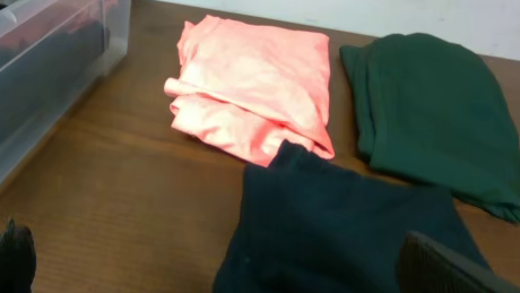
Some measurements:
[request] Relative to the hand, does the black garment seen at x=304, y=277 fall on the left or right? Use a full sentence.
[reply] The side of the gripper that the black garment seen at x=304, y=277 is on is the right.
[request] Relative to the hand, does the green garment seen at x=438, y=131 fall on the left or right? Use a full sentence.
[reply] The side of the gripper that the green garment seen at x=438, y=131 is on is the right.
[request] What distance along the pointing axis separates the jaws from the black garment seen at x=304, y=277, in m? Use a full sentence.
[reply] Looking down the gripper's axis, the fingertips are behind the black garment seen at x=304, y=277 by 0.092 m.
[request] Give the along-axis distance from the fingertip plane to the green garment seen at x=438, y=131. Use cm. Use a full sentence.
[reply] Projected onto the approach axis, the distance from the fingertips to the green garment seen at x=438, y=131 comes to 23.5 cm.
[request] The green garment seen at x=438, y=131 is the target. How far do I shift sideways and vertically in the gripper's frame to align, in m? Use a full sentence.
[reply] To line the gripper up with the green garment seen at x=438, y=131 in its own frame, it should move 0.206 m to the right and 0.076 m down.
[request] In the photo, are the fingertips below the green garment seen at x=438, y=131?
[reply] Yes.
